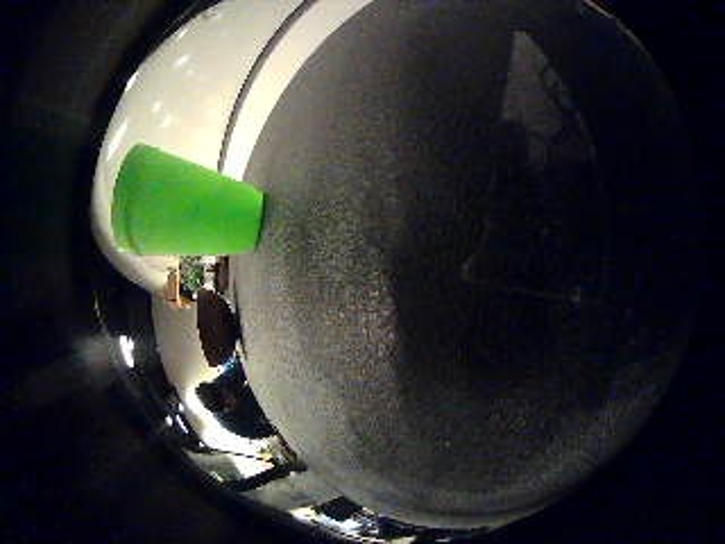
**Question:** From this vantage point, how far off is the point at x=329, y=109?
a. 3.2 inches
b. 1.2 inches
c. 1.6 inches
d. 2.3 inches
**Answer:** a

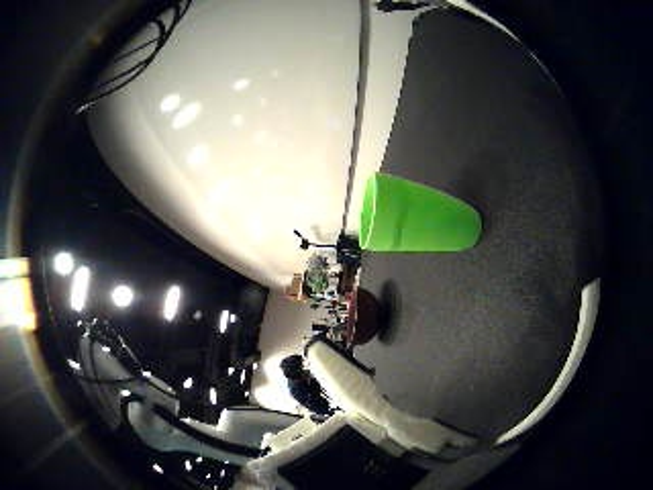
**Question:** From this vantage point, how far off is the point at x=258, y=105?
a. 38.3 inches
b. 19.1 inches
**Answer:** b

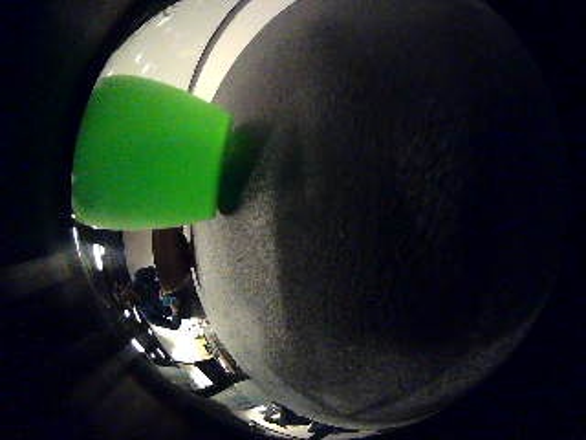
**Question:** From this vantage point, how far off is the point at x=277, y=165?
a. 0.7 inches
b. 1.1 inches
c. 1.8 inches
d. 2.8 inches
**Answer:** c

